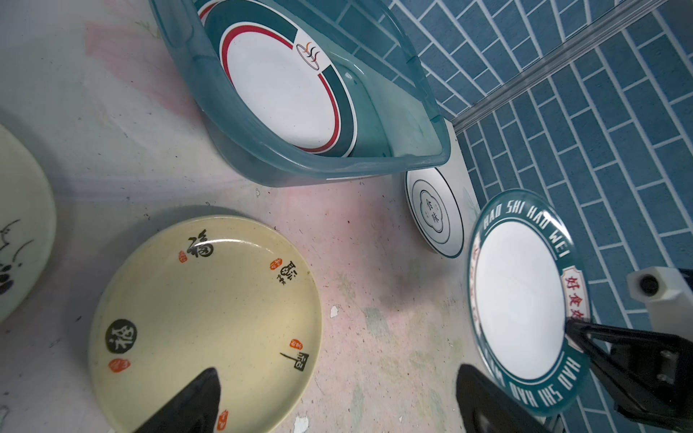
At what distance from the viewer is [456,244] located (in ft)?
1.523

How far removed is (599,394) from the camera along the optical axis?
519 millimetres

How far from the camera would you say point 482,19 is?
46.2 cm

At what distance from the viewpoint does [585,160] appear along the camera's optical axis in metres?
0.548

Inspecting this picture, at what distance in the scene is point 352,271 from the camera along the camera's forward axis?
11.32 inches

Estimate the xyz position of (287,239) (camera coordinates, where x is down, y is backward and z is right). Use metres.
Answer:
(0.007, -0.222, -0.047)

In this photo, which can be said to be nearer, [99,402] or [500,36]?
[99,402]

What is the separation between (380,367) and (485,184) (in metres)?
0.642

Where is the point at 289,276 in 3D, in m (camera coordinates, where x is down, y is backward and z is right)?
(0.039, -0.227, -0.046)

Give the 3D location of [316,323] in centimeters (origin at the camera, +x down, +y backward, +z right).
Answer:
(7.7, -22.0, -2.0)

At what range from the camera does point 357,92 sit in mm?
405

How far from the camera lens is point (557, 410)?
204 millimetres

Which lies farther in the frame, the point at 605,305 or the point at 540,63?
the point at 540,63

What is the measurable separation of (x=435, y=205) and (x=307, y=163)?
1.204ft

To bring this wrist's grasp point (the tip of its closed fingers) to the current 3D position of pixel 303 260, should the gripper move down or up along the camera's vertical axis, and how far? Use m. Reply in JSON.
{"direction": "up", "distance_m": 0.025}

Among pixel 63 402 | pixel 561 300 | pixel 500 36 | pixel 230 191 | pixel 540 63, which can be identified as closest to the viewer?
pixel 63 402

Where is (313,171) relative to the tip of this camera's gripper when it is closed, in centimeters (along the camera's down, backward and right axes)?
(-9.1, -8.1, -1.9)

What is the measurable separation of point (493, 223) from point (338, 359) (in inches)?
7.21

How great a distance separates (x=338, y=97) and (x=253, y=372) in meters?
0.311

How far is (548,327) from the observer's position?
0.228 metres

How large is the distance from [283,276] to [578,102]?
2.496ft

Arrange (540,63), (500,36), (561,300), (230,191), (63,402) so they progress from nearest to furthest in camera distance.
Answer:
(63,402)
(230,191)
(561,300)
(500,36)
(540,63)

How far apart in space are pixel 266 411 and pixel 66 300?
0.475ft

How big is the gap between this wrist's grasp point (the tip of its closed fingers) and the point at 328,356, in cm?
15.6

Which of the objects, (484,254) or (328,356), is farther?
(328,356)

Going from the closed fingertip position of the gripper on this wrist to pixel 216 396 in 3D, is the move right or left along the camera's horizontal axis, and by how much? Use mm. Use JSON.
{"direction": "left", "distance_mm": 44}

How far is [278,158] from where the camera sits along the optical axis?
16.1 cm
